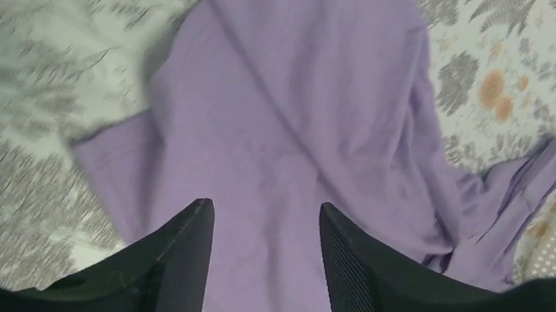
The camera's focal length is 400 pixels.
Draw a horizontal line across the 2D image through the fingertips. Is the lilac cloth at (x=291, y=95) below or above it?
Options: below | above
above
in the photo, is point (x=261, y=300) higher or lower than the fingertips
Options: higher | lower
lower
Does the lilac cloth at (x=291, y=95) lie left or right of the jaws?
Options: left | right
right
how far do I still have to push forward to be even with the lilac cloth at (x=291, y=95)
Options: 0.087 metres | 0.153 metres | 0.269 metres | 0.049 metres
0.153 metres
